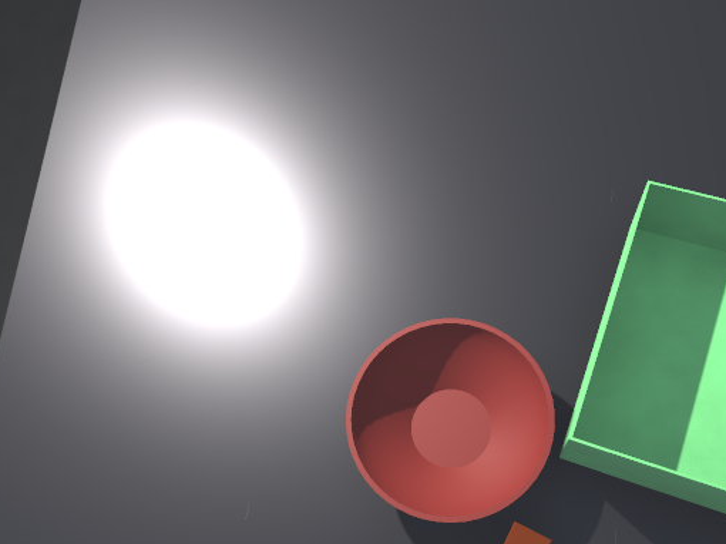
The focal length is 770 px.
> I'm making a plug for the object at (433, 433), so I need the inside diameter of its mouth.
~12cm
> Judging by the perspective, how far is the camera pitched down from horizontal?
~65 deg
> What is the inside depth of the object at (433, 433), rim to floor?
~3cm
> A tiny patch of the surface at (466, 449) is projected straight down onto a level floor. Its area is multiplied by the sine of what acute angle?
~90 deg
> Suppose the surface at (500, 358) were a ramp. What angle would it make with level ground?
~48 deg
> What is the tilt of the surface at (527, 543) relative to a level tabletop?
~0 deg
